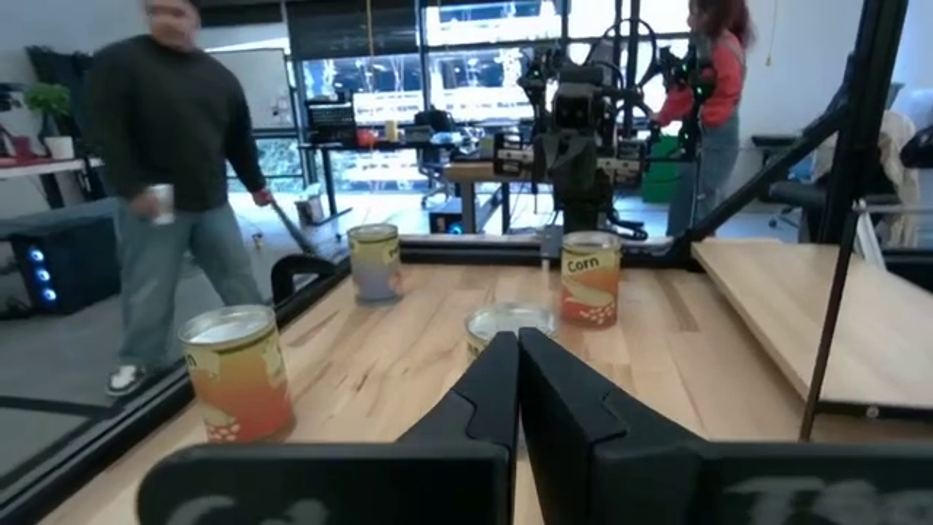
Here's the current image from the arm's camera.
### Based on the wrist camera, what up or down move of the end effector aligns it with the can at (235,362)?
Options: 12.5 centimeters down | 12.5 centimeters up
12.5 centimeters down

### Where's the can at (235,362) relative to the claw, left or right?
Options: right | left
left

